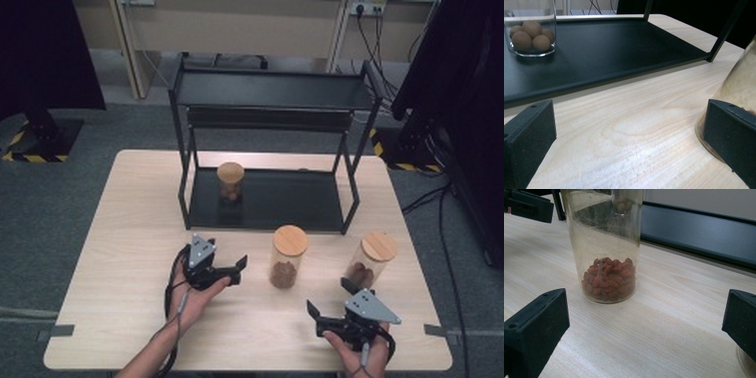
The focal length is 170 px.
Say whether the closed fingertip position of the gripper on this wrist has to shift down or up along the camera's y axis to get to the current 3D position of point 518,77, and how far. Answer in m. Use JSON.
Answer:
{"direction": "up", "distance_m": 0.026}

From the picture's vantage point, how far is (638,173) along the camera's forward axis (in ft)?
0.441

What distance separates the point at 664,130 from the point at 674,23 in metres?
0.428

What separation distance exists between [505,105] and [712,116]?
0.163 m

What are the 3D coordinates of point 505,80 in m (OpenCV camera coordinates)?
(-0.131, -0.015, 0.169)

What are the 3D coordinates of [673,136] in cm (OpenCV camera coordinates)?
(4.3, 4.1, 17.2)

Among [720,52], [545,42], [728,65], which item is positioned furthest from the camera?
[720,52]

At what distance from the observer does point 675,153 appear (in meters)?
0.157

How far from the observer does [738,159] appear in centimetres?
7.7

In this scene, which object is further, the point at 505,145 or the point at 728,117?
the point at 728,117

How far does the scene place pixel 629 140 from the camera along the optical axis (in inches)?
6.17

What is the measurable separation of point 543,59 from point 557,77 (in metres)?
0.045

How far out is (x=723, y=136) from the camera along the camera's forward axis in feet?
0.281

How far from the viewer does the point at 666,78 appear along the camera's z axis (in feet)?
0.844

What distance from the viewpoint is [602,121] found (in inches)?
6.57

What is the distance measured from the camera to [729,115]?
0.267 feet

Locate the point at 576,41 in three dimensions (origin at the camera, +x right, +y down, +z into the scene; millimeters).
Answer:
(-88, -87, 272)

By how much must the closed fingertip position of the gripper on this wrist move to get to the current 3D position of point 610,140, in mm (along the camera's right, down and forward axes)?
(-17, 34, 38)

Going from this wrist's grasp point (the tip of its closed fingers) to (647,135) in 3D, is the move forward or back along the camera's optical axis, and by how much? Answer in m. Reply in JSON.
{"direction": "forward", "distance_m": 0.052}

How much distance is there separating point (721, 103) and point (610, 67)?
6.50 inches

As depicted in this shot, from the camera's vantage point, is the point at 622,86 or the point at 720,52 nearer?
the point at 622,86

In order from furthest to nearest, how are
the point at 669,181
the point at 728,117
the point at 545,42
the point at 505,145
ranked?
the point at 545,42
the point at 669,181
the point at 728,117
the point at 505,145

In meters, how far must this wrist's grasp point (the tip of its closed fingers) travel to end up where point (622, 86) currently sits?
0.107

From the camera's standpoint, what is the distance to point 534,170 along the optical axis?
0.071 m

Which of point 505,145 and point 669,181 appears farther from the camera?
point 669,181

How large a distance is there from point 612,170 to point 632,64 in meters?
0.160

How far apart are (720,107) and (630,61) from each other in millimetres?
183
